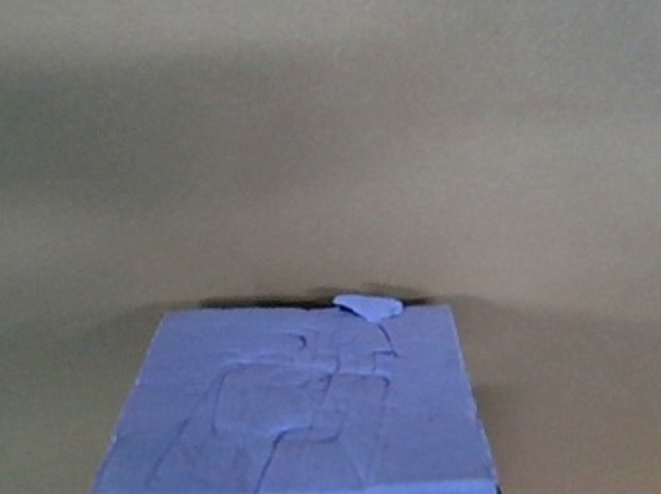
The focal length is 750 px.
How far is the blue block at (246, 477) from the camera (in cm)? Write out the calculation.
Actual size: about 6.1 cm
Edges: (97, 477), (495, 477)
Size in pixels = 495 - 97 = 398 px
Distance from the camera = focal length * actual size / size in pixels = 750 * 6.1 / 398 = 11.5 cm
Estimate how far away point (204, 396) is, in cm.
13.6
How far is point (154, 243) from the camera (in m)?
0.17
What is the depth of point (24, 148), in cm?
16.5
